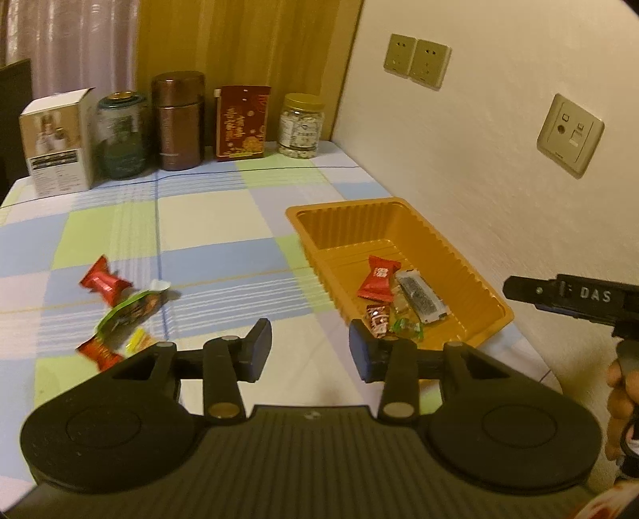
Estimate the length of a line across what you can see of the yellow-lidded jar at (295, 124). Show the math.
Physical size: about 9.7 cm
Edges: (279, 122), (322, 128)
Size in pixels = sqrt((322 - 279)^2 + (128 - 122)^2) = 43 px
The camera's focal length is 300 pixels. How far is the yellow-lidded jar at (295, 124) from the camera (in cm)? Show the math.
Distance from the camera = focal length * physical size / size in pixels = 300 * 9.7 / 43 = 67.7 cm
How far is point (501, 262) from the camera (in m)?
0.41
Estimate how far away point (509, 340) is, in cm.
36.1
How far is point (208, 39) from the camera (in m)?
0.48
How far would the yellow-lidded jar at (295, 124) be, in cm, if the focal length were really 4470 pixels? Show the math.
Distance from the camera = focal length * physical size / size in pixels = 4470 * 9.7 / 43 = 1008.3 cm
